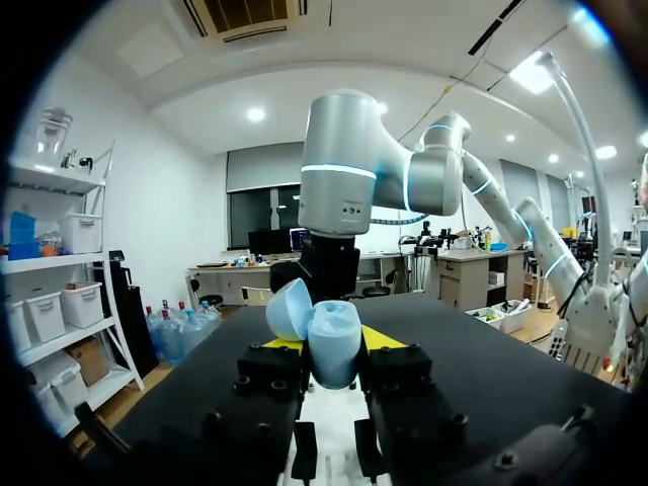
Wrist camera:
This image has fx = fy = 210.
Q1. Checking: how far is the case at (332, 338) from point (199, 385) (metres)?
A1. 0.323 m.

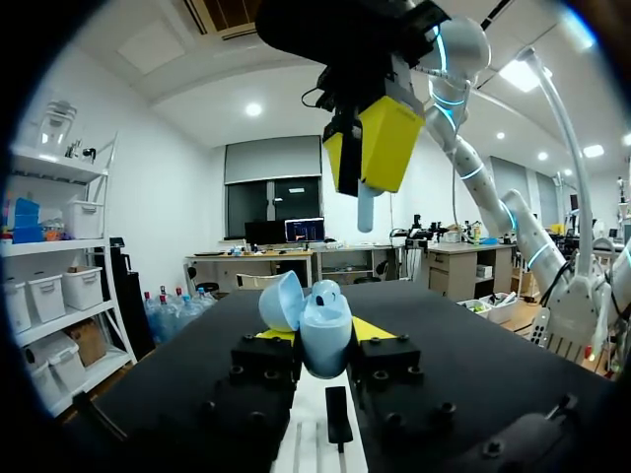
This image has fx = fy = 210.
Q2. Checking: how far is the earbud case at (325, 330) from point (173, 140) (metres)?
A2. 2.888 m.

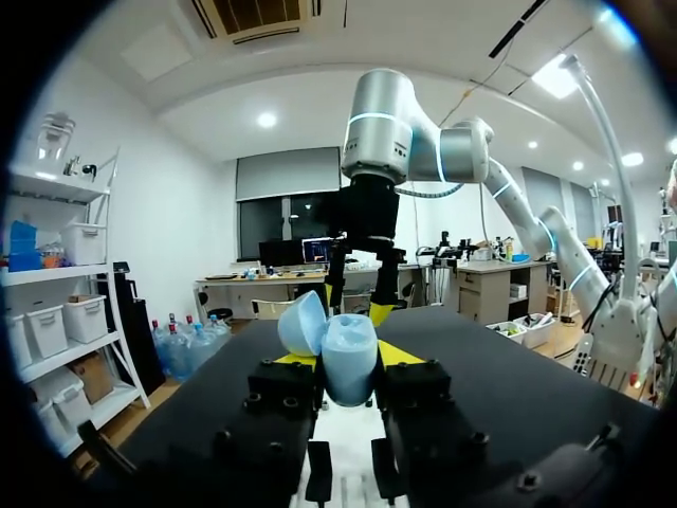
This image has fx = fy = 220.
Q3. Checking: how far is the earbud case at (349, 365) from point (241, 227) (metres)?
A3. 3.234 m.

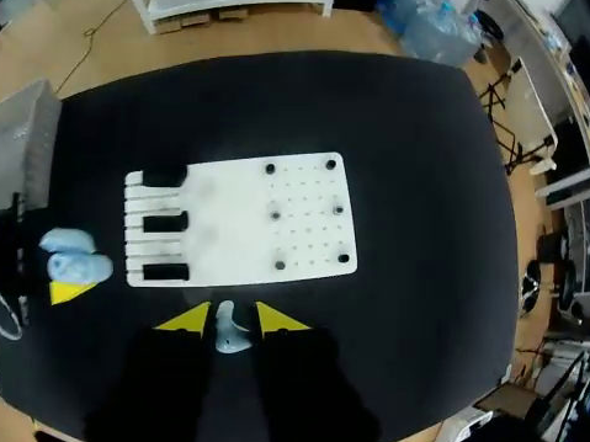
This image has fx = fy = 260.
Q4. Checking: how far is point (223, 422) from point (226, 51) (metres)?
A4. 1.548 m.

